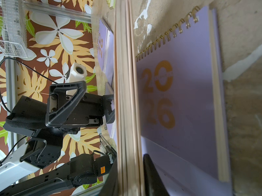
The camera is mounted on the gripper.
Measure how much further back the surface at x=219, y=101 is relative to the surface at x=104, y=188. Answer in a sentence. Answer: The surface at x=219, y=101 sits 3 cm further back.
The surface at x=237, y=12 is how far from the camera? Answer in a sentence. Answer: The surface at x=237, y=12 sits about 8 cm away.
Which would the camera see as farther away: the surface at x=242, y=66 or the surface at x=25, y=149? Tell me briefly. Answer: Looks like the surface at x=25, y=149.
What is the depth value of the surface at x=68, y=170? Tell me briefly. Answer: Close to 38 cm.
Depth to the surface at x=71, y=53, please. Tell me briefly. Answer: Maybe 70 cm.
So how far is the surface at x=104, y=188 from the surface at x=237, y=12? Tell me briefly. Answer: Approximately 15 cm.
